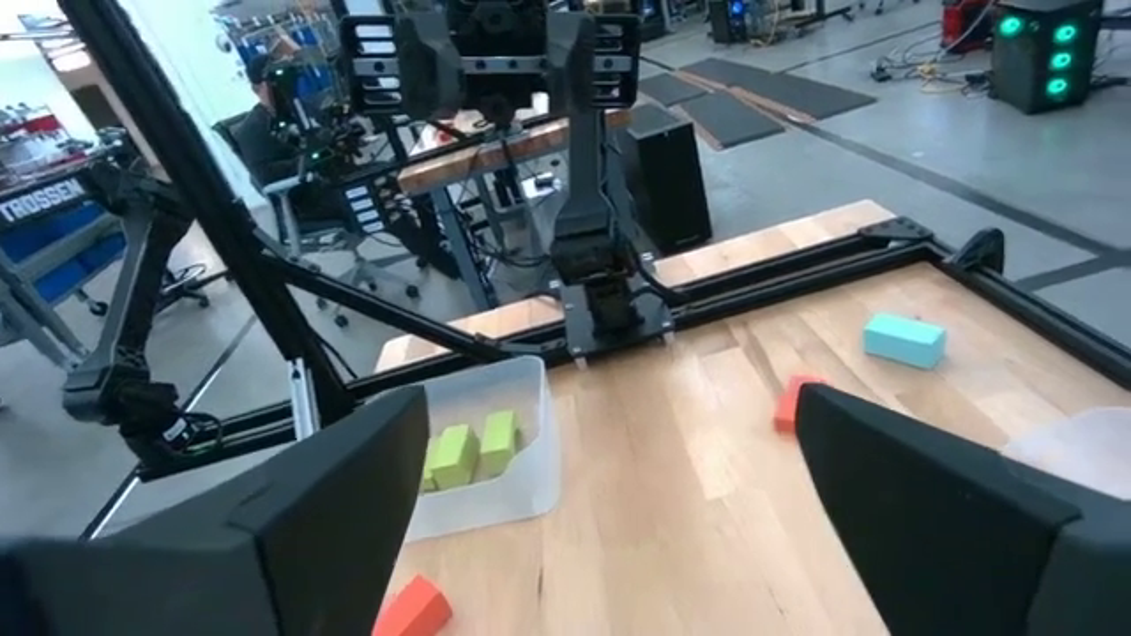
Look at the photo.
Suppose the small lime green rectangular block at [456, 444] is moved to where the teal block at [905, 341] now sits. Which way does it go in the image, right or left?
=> Right.
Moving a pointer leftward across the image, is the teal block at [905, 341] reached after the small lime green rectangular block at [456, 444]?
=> No.
